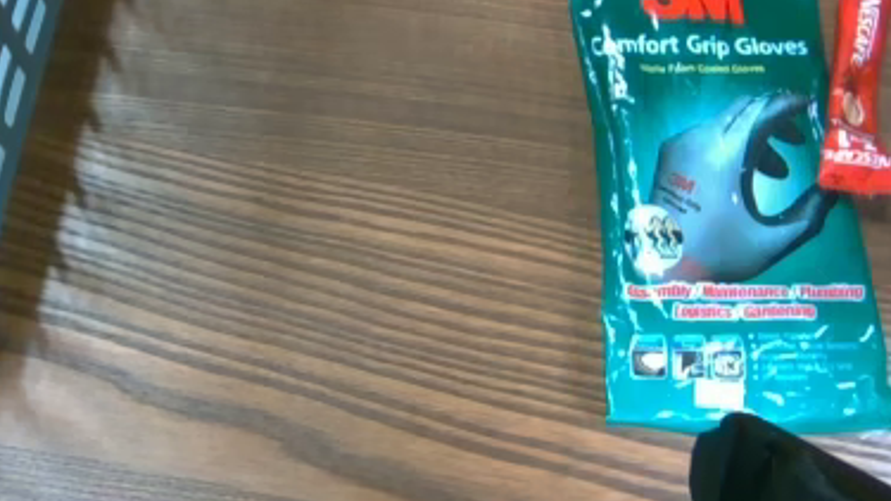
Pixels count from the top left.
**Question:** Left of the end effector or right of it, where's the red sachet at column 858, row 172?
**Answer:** right

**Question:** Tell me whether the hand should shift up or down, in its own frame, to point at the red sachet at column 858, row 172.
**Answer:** down

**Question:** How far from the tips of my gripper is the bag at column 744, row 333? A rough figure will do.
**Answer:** 31 centimetres

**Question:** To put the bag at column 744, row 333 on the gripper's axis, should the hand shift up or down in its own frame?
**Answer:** down

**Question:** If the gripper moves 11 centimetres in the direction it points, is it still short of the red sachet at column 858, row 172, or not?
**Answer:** yes

